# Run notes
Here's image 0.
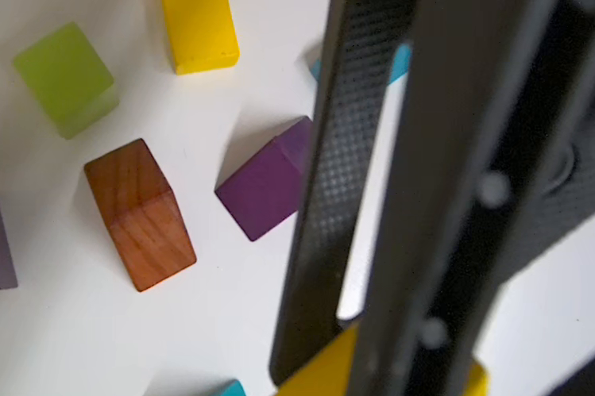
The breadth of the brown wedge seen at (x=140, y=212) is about 0.029 meters.
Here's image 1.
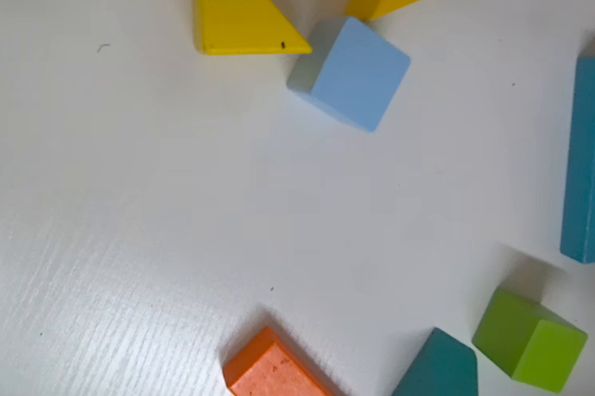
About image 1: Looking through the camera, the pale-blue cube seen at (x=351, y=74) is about 0.190 meters away.
